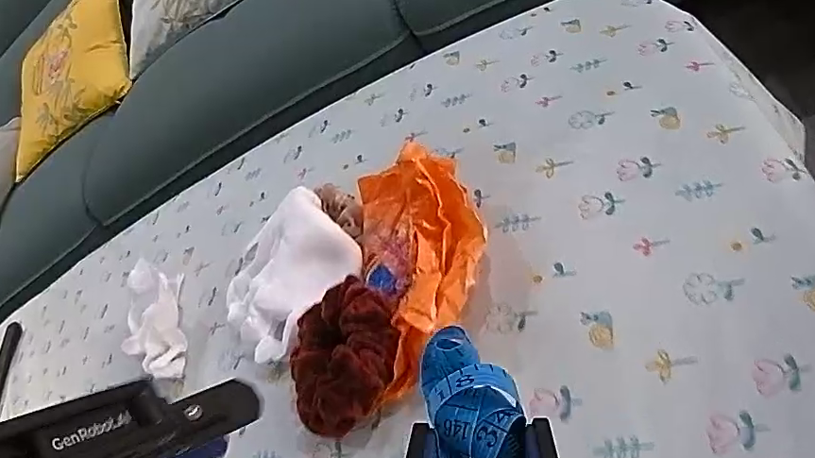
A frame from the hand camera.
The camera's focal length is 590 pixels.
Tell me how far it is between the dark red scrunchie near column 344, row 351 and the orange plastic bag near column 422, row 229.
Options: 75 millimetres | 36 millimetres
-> 75 millimetres
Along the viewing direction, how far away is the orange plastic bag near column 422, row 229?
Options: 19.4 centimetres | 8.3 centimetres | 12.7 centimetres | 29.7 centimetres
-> 29.7 centimetres
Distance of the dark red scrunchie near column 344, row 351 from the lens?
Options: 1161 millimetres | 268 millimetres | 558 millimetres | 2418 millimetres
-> 268 millimetres
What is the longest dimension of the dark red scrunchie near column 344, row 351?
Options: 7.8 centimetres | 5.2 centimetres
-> 7.8 centimetres
